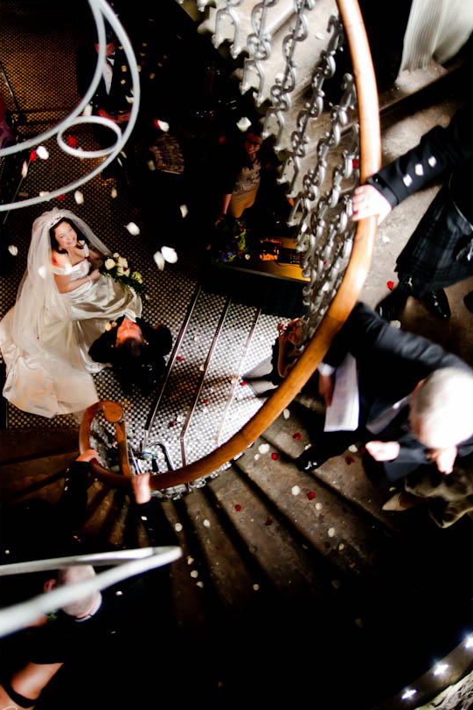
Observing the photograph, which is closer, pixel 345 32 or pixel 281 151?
pixel 345 32

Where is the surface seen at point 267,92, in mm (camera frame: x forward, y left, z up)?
(3111, -178, 1529)

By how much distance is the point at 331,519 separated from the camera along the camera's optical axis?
3.67m

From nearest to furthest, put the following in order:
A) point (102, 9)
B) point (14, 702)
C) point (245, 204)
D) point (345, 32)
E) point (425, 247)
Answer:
point (102, 9)
point (345, 32)
point (425, 247)
point (14, 702)
point (245, 204)

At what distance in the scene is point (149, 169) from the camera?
5.69 meters

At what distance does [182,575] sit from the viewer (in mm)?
4197

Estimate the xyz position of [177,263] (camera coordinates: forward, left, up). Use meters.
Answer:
(6.11, 0.66, 1.03)

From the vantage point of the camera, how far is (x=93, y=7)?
5.33 feet

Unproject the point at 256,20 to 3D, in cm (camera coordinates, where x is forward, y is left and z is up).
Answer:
(270, -10, 170)

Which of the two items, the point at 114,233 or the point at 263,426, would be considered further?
the point at 114,233

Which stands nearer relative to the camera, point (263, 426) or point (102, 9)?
point (102, 9)

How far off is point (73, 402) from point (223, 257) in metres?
2.09

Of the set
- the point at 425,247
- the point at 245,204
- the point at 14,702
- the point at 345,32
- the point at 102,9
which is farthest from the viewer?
the point at 245,204

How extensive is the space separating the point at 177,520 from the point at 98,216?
353 cm

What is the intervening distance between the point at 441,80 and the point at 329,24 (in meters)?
1.20

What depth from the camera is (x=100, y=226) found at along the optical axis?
619 centimetres

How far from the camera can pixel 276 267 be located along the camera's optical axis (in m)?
5.56

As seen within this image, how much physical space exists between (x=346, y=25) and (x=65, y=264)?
3.50 meters

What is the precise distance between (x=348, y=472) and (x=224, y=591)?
1288 millimetres

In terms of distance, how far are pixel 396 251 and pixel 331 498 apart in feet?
5.42

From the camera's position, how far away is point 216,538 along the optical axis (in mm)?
4289

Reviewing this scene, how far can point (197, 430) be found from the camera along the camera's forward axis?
5673 millimetres

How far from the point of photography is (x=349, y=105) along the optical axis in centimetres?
256
